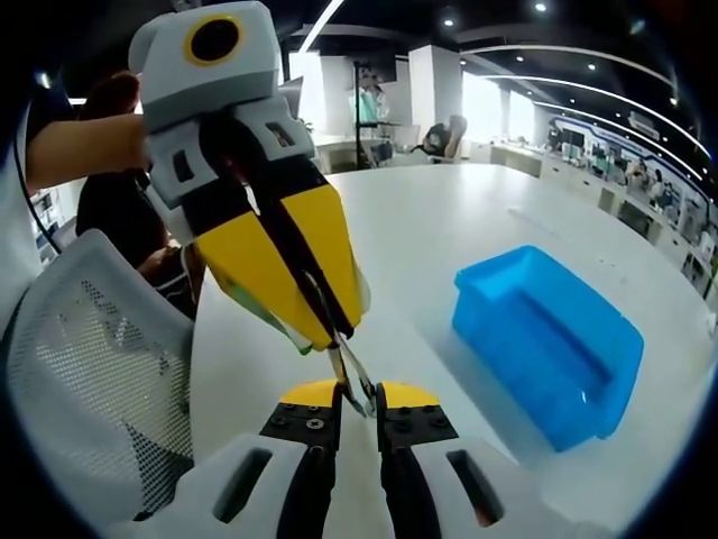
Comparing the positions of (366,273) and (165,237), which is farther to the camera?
(165,237)

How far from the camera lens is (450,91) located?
9.714 ft

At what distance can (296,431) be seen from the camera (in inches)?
2.59

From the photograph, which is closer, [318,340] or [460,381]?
[318,340]

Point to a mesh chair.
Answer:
[90, 372]

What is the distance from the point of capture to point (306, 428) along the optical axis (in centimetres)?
6.8

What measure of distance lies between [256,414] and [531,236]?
1.458 feet

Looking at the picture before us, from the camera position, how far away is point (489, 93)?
122.02 inches

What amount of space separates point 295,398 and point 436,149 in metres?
2.396

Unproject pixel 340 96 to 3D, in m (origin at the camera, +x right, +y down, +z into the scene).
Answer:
(-0.322, -2.940, 3.083)

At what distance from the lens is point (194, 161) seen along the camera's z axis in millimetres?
71

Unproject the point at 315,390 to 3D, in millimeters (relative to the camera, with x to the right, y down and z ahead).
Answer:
(-19, 50, 93)

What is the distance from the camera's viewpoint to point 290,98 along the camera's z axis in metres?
0.625

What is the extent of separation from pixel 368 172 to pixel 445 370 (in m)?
0.670

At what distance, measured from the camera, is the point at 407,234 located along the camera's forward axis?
33.8cm

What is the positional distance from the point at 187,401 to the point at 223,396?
5.6 centimetres

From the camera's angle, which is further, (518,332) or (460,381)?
(460,381)

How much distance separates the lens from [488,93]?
309.6cm
